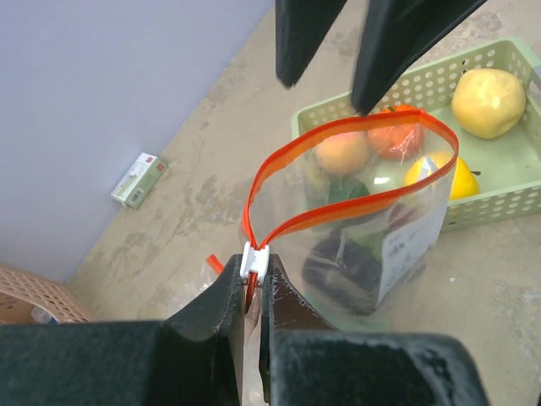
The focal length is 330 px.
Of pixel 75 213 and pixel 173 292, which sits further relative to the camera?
pixel 75 213

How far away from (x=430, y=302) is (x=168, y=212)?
457 millimetres

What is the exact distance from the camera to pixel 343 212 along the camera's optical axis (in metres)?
0.15

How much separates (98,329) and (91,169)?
0.69 meters

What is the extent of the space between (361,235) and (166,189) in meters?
0.55

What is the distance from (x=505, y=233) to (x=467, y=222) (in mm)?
44

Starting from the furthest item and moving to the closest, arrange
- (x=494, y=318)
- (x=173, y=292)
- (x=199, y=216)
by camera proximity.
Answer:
(x=199, y=216) > (x=173, y=292) > (x=494, y=318)

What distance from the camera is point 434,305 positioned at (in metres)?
0.36

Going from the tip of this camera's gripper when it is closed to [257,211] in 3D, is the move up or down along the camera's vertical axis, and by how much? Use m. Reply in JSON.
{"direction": "up", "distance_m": 0.022}

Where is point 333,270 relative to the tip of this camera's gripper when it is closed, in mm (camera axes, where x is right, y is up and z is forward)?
(40, -10, 30)

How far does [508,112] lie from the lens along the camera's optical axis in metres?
0.37

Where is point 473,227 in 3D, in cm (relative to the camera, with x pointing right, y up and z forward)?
(23.5, -2.5, 38.5)

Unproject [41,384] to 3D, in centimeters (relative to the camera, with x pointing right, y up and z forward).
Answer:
(-2.1, -1.6, 2.9)

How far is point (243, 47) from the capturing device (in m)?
0.80

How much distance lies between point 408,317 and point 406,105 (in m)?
0.29

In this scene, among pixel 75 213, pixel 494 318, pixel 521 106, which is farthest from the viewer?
pixel 75 213

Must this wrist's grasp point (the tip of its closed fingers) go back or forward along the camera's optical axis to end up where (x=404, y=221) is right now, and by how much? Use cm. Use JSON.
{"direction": "forward", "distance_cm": 3.3}

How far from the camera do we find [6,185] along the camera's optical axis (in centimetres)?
53.1

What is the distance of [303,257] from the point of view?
16.2 cm

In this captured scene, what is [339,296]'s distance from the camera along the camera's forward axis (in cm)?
19.2

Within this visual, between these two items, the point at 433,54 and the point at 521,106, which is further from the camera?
the point at 433,54

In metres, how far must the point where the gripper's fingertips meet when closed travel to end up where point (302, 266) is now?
0.03

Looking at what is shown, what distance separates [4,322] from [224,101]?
0.58m

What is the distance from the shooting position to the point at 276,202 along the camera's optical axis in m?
0.18

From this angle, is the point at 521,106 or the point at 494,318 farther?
the point at 521,106

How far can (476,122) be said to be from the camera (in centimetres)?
39.5

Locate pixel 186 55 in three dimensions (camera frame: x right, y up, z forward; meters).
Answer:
(-0.192, 0.328, 0.711)
